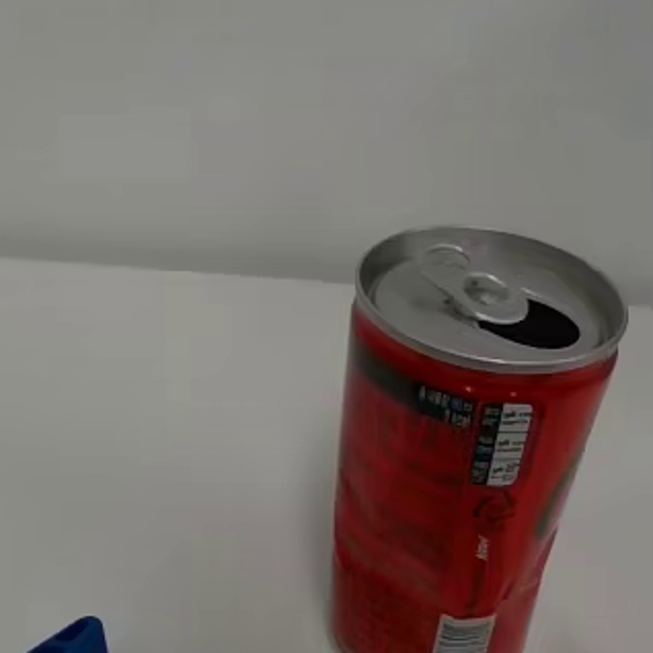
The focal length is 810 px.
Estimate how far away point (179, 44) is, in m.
0.308
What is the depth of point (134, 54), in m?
0.311
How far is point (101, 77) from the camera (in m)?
0.315
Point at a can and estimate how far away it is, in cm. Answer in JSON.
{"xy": [471, 395], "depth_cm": 13.6}
